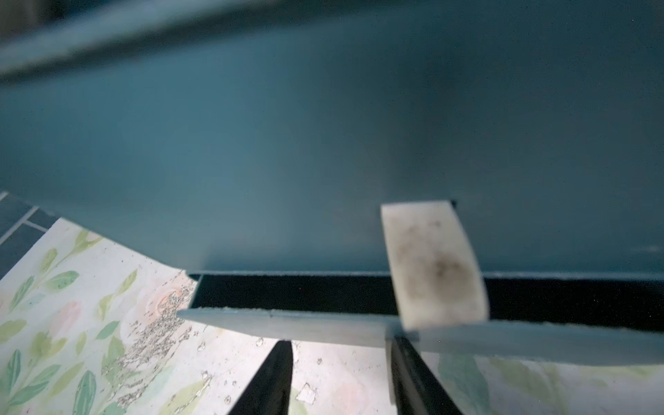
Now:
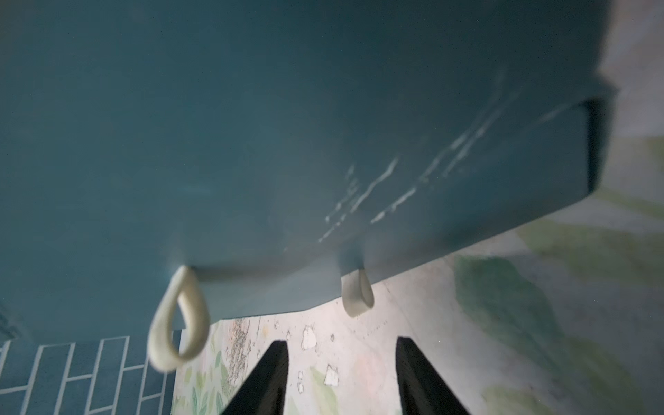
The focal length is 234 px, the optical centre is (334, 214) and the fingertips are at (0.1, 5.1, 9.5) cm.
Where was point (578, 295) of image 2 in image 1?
[502, 389]
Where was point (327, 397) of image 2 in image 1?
[296, 411]
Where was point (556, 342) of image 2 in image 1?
[486, 411]
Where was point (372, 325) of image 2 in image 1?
[365, 363]
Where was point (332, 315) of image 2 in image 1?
[326, 342]
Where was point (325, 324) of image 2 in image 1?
[314, 347]
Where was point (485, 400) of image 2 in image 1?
out of view
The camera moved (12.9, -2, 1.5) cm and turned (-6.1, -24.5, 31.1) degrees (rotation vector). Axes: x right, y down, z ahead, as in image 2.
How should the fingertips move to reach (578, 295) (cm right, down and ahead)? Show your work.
Same point in image 1: (502, 389)
Lens distortion: small
Without the rotation = (502, 389) rotated by (6.1, 24.5, -31.1) degrees = (850, 248)
Parallax in x = 850 − 578 = 272 px
Pixels from centre = 850 − 334 = 516 px
Depth = (focal length × move right − pixels from centre × move ahead) ÷ parallax = (234 × 12.9 − 516 × 1.5) ÷ 272 = (3018.6 − 774) ÷ 272 = 2244.6 ÷ 272 = 8.3 cm
Right of the camera ≈ 8.7 cm
Down from the camera ≈ 2.7 cm
From the fingertips = (right, down, depth) − fingertips = (8.7, 2.7, 8.3) − (0.1, 5.1, 9.5) = (8.6, -2.4, -1.2) cm
Between the fingers? no
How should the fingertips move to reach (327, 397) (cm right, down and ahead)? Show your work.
Same point in image 1: (296, 411)
Lens distortion: small
Without the rotation = (296, 411) rotated by (6.1, 24.5, -31.1) degrees = (499, 356)
Parallax in x = 499 − 327 = 172 px
Pixels from centre = 499 − 334 = 165 px
Depth = (focal length × move right − pixels from centre × move ahead) ÷ parallax = (234 × 12.9 − 165 × 1.5) ÷ 172 = (3018.6 − 247.5) ÷ 172 = 2771.1 ÷ 172 = 16.1 cm
Right of the camera ≈ -0.5 cm
Down from the camera ≈ 11.8 cm
From the fingertips = (right, down, depth) − fingertips = (-0.5, 11.8, 16.1) − (0.1, 5.1, 9.5) = (-0.6, 6.7, 6.6) cm
Between the fingers? no
